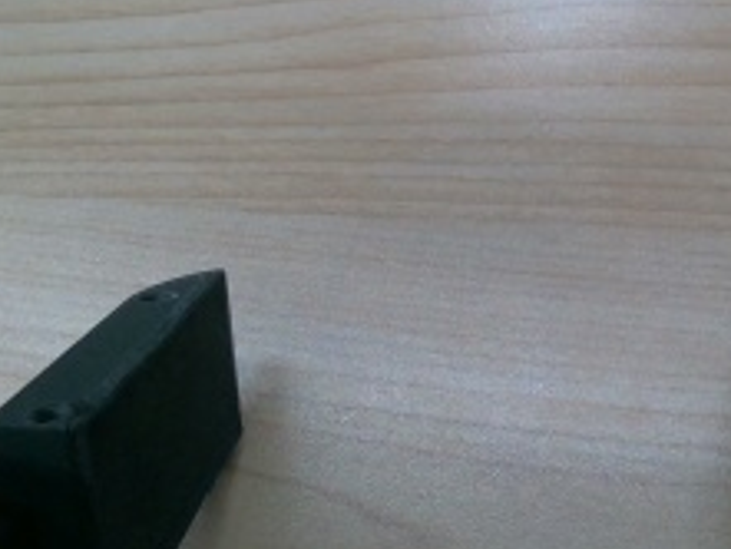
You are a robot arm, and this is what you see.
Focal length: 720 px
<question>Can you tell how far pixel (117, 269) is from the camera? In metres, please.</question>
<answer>0.121</answer>
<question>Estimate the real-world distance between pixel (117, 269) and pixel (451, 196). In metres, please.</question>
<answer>0.055</answer>
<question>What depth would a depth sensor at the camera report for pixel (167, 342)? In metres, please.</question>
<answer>0.077</answer>
